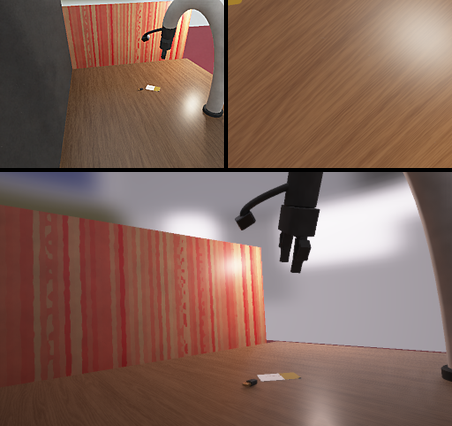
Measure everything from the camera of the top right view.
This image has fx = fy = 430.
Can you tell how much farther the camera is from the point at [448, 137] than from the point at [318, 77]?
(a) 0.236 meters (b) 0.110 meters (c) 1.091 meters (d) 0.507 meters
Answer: b
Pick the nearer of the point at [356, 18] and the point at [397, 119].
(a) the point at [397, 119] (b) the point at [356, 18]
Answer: b
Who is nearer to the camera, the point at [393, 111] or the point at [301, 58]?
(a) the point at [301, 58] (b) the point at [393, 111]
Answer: a
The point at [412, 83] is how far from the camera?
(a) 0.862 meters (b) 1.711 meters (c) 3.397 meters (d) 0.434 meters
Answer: d
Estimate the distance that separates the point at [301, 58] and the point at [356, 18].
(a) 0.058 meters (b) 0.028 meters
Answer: a
